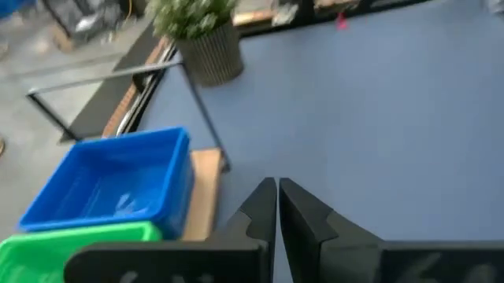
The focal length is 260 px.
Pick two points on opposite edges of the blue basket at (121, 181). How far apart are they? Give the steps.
Real size: about 17.3 cm
Edges: (51, 177), (193, 184)
Size in the image = sqrt((193 - 51)^2 + (184 - 177)^2) = 142 px
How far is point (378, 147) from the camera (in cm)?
37.5
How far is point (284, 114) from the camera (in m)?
0.465
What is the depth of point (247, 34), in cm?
72.4
